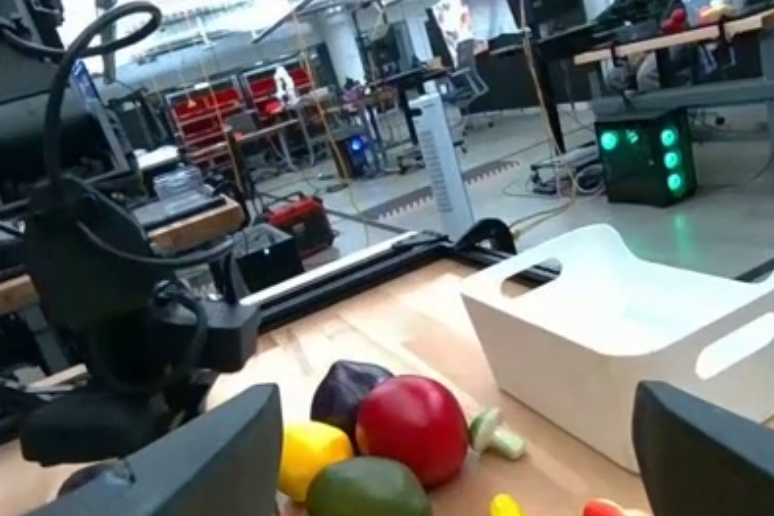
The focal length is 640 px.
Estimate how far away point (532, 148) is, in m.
5.029
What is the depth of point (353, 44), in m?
4.990
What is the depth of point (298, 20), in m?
4.808
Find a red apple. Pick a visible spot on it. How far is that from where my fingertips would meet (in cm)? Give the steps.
Where the fingertips would meet: pixel (460, 413), depth ≈ 10.9 cm
Red apple: pixel (410, 426), depth ≈ 37.5 cm
Forward = object depth - fingertip depth = 37.5 - 10.9 = 26.6 cm
Right of the fingertips ≈ -0.4 cm
Down from the fingertips ≈ 5.3 cm
Straight-line distance = sqrt(forward^2 + right^2 + down^2) = sqrt(26.6^2 + (-0.4)^2 + 5.3^2) = 27.1 cm
